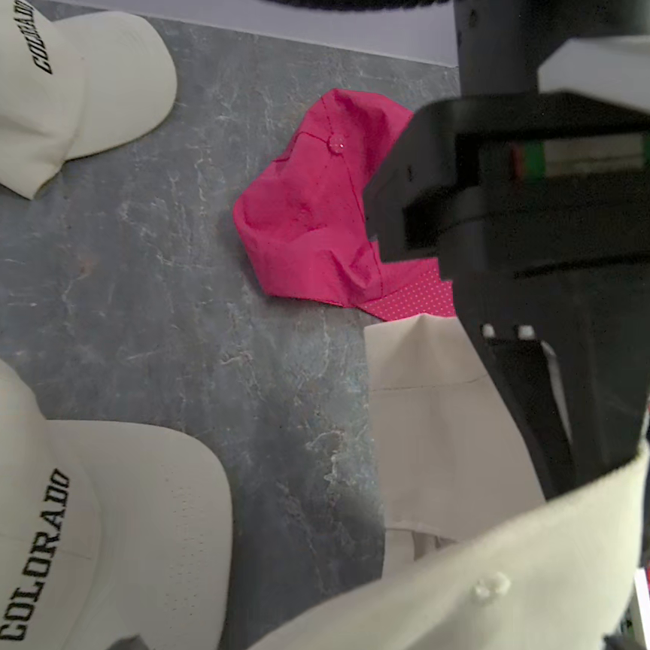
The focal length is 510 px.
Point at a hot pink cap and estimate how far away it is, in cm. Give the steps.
Position in the image: (299, 217)
Endpoints: (310, 109), (354, 306)
Apparent size = √((354 − 310)² + (306 − 109)²) = 202 px
Real size ≈ 15.5 cm
Distance from the camera = focal length × real size ÷ apparent size = 510 × 15.5 ÷ 202 = 39.1 cm
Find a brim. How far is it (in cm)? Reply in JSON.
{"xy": [123, 51], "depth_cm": 47.2}
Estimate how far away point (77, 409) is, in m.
0.346
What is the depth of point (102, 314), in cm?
37.9
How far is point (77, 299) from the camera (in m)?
0.382
